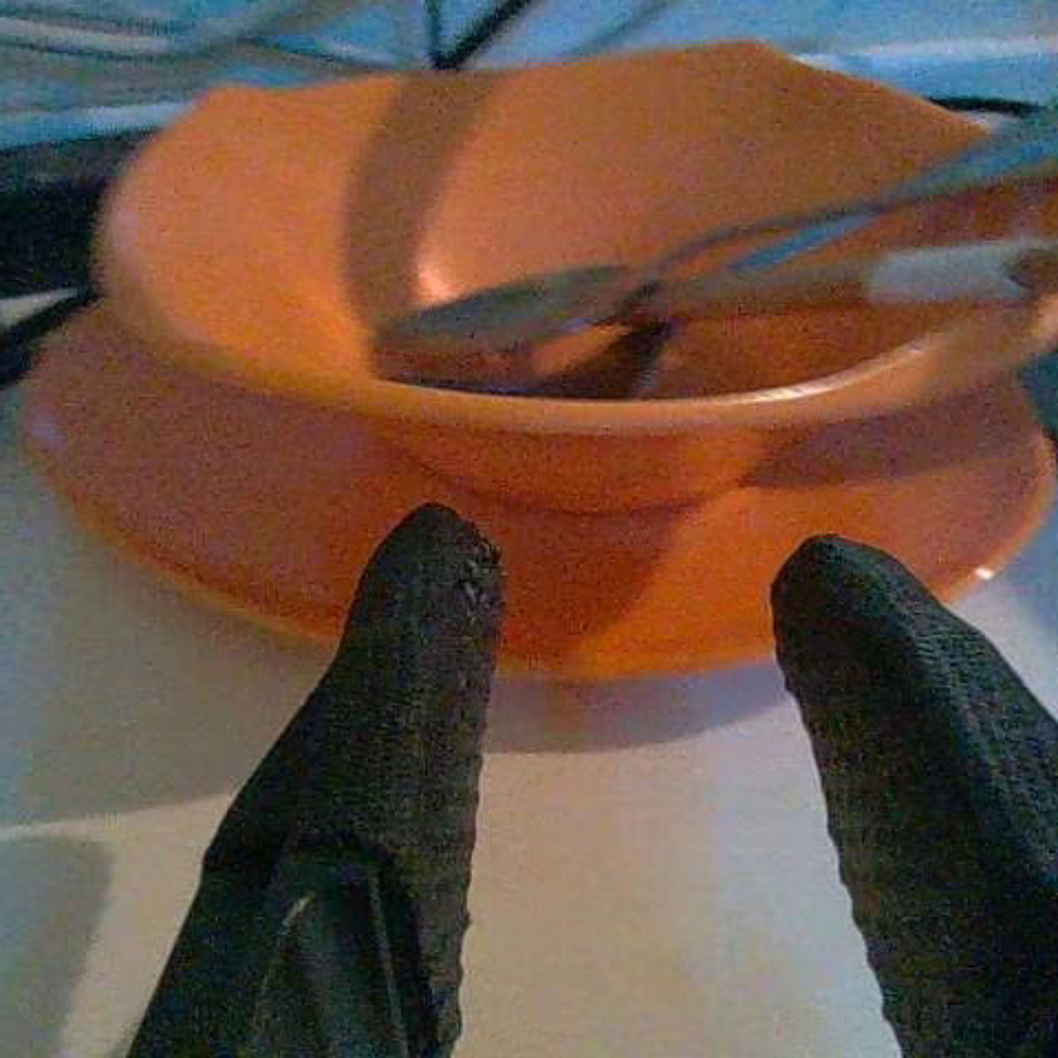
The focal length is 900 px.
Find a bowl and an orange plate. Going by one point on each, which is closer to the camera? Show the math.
Bowl: pixel (289, 219), depth: about 19.7 cm
Orange plate: pixel (638, 589), depth: about 16.3 cm
Comparison: 16.3 < 19.7
Closer: orange plate
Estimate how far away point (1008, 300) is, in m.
0.122
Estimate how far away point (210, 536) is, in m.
0.167
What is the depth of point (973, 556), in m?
0.160
